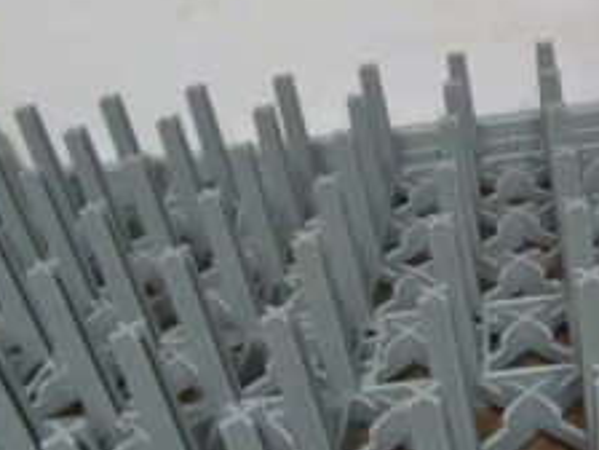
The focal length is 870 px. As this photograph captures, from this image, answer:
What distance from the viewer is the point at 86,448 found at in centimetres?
27.1

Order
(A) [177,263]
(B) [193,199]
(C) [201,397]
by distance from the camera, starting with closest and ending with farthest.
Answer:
(A) [177,263]
(C) [201,397]
(B) [193,199]

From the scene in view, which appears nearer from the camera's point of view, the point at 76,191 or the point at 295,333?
the point at 295,333

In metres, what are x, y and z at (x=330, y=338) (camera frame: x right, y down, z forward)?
(0.013, 0.047, 0.368)

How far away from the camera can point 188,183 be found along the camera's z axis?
54.3cm

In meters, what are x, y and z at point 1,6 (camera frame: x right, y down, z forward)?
(-0.180, -0.136, 0.617)

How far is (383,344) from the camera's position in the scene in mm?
402

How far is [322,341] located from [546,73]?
0.267 meters

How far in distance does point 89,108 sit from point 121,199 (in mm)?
76

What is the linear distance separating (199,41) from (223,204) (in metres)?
0.219

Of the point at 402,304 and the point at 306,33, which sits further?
the point at 306,33

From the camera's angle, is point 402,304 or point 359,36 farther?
point 359,36

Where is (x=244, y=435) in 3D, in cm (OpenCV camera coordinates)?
(-1.5, 5.9, 25.5)

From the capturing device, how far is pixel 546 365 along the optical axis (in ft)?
1.188

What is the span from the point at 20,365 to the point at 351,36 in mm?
280

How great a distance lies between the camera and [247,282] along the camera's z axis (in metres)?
0.424

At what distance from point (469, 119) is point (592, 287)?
0.300 meters

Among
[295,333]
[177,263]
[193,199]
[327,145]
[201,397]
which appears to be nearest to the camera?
[295,333]

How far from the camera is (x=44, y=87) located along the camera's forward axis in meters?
0.636

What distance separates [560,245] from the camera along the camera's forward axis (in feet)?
1.450

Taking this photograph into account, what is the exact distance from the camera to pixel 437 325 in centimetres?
28.7

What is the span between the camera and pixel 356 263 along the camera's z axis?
411mm

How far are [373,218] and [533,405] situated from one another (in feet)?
0.635
